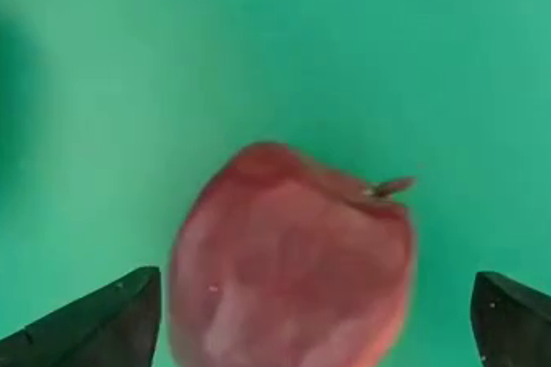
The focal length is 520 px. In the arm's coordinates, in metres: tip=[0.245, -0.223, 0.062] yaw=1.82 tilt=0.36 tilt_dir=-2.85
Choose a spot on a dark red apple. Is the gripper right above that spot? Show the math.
Dark red apple: pixel (292, 285)
Spot straight below the gripper: (311, 287)
Gap right in the image ≈ -0.004 m
Gap up in the image ≈ 0.000 m
Image right, in the arm's axes = (cos(yaw), sin(yaw)) = (cos(1.82), sin(1.82)) = (-0.247, 0.969)
Image up, in the arm's axes = (-sin(yaw), cos(yaw)) = (-0.969, -0.247)
Move = gap right × image right + gap up × image up = -0.004 × (-0.247, 0.969) + 0.000 × (-0.969, -0.247) = (0.001, -0.004) m
New position = tip + move = (0.245, -0.223) + (0.001, -0.004) = (0.246, -0.227) m
Distance to move = √(0.001² + (-0.004)²) = 0.004 m
Lined up (within 0.02 m)? 0.004 < 0.02, so yes
